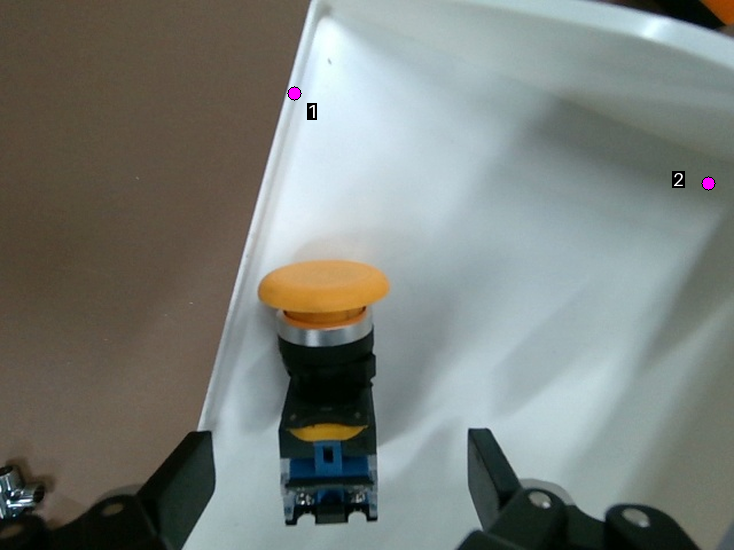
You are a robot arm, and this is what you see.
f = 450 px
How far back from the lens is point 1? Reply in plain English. Looks like 13.0 cm.
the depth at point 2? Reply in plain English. About 15.1 cm.
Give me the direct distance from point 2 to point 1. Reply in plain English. Best guess: 14.2 cm.
